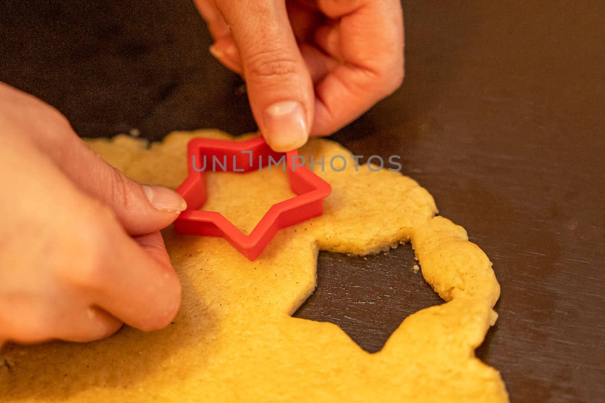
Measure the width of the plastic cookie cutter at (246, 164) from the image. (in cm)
About 5.0 centimetres.
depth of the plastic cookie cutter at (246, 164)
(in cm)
31.4 centimetres from the camera.
